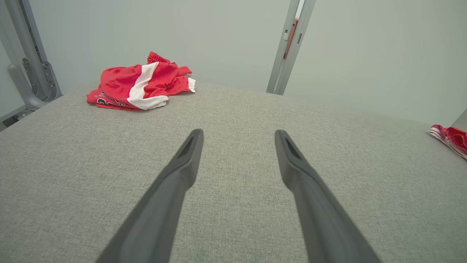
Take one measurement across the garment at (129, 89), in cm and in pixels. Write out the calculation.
Actual size ≈ 22.0 cm
Endpoints: (93, 103), (186, 67)
Size in pixels = sqrt((186 - 93)^2 + (103 - 67)^2) = 100 px
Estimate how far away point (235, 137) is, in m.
0.280
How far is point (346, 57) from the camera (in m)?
0.700
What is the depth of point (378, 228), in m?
0.197
